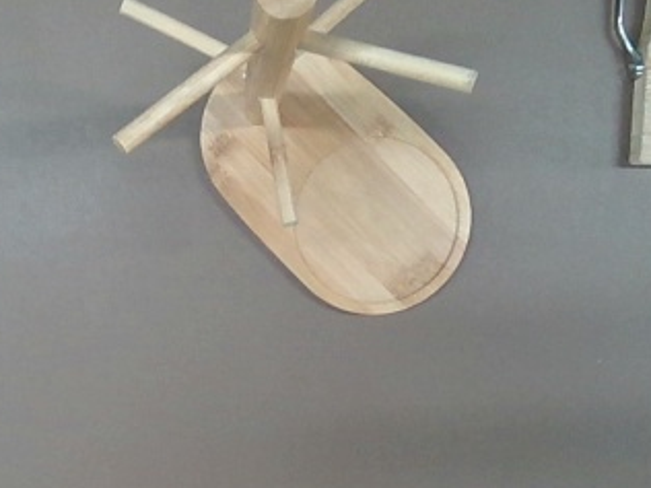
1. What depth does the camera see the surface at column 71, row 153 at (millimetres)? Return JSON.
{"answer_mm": 584}
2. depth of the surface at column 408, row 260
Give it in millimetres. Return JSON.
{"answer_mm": 605}
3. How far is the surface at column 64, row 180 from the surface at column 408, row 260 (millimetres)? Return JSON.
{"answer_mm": 261}
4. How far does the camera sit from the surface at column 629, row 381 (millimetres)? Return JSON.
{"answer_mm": 635}
